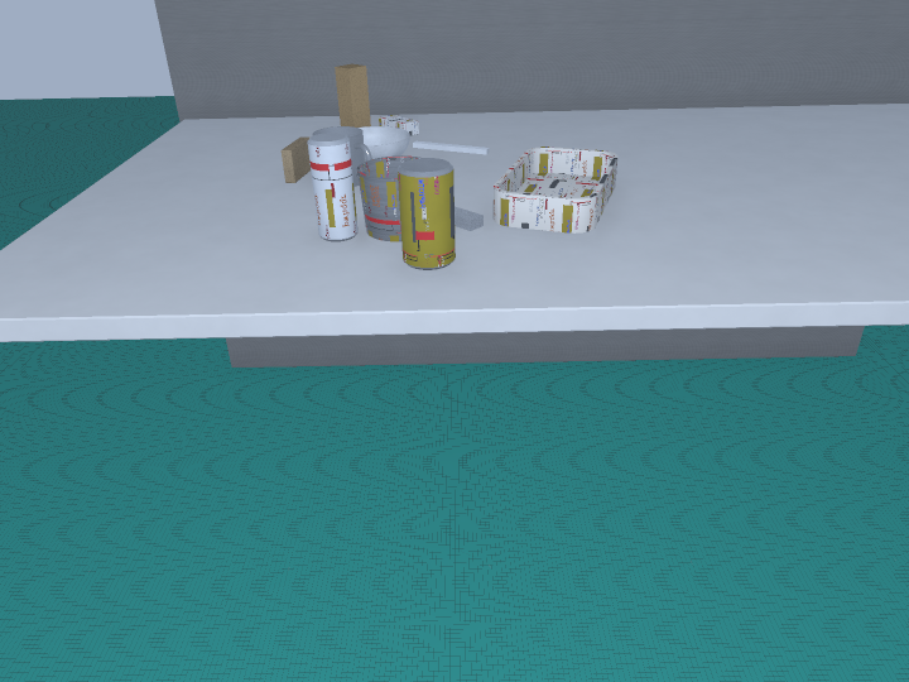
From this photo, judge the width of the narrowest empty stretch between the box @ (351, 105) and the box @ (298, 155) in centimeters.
26.1

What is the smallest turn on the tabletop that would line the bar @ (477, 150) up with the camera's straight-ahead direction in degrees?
66

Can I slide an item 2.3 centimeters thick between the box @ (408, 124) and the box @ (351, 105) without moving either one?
Yep

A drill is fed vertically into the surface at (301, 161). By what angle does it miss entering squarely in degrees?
90

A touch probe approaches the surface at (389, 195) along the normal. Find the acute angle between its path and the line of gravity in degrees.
86

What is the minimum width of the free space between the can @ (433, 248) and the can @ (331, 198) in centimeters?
9.7

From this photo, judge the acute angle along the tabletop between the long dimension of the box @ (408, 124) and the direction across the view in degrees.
49

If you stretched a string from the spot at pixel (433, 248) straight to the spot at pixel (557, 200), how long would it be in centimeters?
20.3

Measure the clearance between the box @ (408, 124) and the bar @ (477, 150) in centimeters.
7.0

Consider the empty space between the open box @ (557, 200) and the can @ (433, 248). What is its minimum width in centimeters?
12.0

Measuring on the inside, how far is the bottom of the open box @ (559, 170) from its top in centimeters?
4.2

